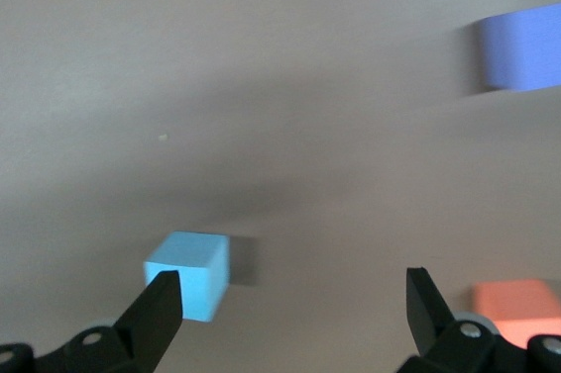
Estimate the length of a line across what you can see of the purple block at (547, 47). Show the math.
True size ≈ 5.8 cm
Opposite edges: (540, 8), (555, 85)
Apparent size = √((555 − 540)² + (85 − 8)²) = 78 px
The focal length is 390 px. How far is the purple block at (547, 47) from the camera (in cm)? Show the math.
Distance from the camera = focal length × true size ÷ apparent size = 390 × 5.8 ÷ 78 = 29.0 cm
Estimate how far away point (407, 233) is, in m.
0.392
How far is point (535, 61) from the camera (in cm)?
28.0
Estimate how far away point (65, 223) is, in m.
0.420
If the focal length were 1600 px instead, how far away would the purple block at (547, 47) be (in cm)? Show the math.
Distance from the camera = focal length × true size ÷ apparent size = 1600 × 5.8 ÷ 78 = 119.0 cm
